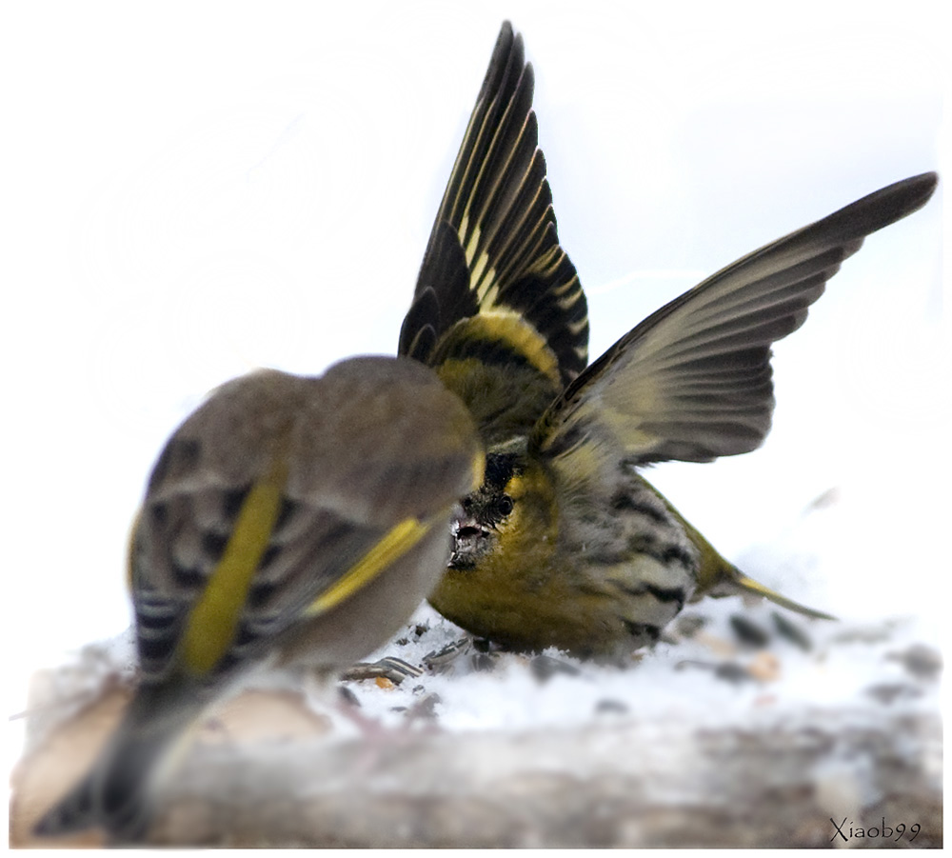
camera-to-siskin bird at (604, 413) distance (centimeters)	26.8
